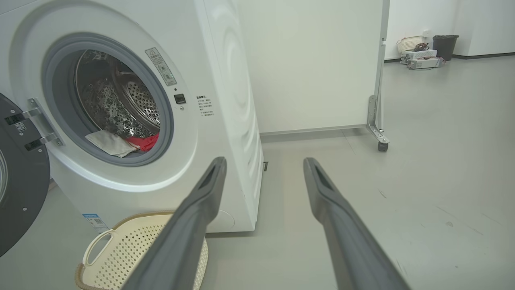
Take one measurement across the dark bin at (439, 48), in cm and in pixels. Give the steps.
Physical size ~ 24.5 cm
Edge pixels: (432, 48), (454, 48)
Size in pixels = 454 - 432 = 22 px
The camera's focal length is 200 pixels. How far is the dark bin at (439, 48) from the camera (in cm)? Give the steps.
Distance = focal length * physical size / size in pixels = 200 * 24.5 / 22 = 222.7 cm
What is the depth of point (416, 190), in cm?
68.2
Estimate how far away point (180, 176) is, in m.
0.523
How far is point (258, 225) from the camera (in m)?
0.678
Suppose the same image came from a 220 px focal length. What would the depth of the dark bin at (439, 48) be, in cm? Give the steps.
Distance = focal length * physical size / size in pixels = 220 * 24.5 / 22 = 245.0 cm
